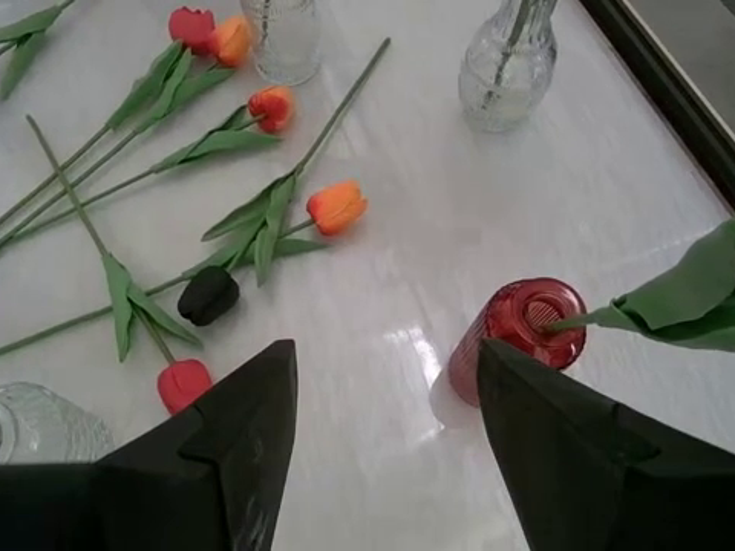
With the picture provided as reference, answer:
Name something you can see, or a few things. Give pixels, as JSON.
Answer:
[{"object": "red vase", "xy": [516, 332]}]

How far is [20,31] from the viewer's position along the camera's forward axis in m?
0.477

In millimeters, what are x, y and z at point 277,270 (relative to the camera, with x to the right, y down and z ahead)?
(-70, -4, 384)

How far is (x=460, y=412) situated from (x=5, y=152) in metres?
0.448

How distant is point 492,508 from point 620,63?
41.3cm

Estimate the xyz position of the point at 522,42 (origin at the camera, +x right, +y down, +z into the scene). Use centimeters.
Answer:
(11.1, -16.7, 36.2)

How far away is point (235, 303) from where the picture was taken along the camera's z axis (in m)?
0.356

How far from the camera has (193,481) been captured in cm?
5.0

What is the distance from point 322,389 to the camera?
34.6 cm

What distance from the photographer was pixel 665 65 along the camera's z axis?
45.7 centimetres

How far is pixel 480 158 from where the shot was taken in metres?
0.430

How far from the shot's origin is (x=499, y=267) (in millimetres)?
388

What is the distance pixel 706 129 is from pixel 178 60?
1.516 ft

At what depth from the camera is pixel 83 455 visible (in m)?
0.278

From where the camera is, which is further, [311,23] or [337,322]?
[311,23]

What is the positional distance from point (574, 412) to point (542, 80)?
36.4 centimetres

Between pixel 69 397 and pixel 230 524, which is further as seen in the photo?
pixel 69 397

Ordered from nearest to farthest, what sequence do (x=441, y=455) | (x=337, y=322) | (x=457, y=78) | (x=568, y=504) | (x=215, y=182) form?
(x=568, y=504), (x=441, y=455), (x=337, y=322), (x=215, y=182), (x=457, y=78)
